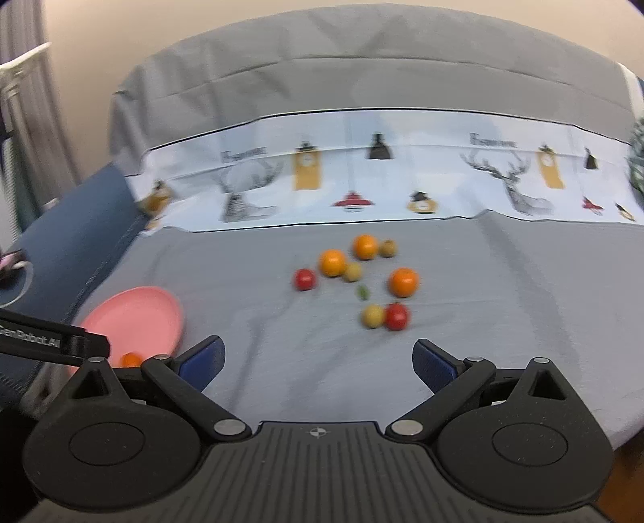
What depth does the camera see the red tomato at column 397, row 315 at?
Approximately 34.2 cm.
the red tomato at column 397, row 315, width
Approximately 2.9 cm.
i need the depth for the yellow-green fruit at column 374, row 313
Approximately 35.4 cm.
